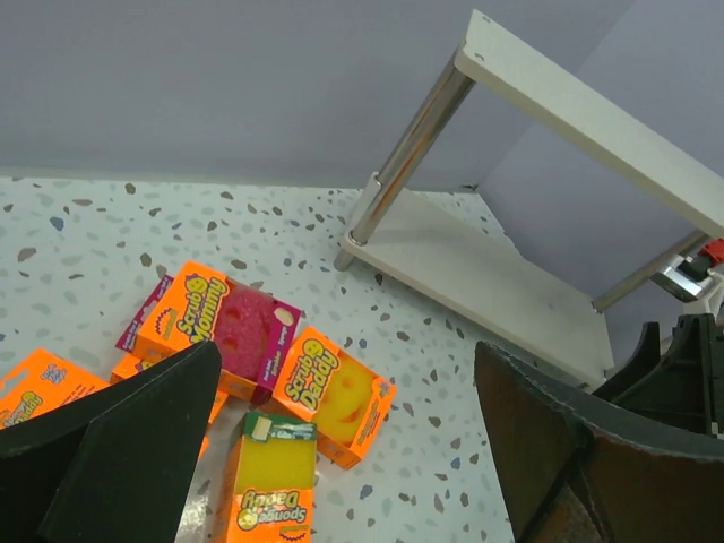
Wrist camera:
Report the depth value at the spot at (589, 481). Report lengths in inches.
2.9 inches or so.
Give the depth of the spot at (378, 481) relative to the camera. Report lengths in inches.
Its depth is about 19.5 inches.
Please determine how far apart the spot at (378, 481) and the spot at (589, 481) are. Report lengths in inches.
Best guess: 18.4 inches.
